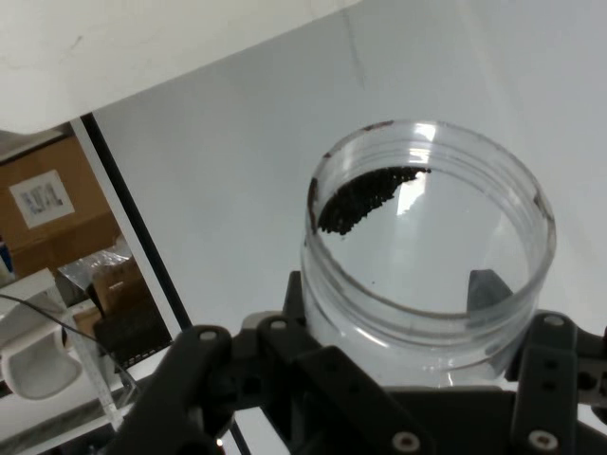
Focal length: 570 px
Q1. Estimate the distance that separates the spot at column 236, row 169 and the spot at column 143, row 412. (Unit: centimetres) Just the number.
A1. 94.4

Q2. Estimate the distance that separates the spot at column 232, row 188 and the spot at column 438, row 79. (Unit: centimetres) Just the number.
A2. 40.7

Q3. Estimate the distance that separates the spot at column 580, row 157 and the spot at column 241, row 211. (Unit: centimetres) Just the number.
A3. 59.4

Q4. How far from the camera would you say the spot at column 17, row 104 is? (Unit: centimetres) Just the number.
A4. 53.8

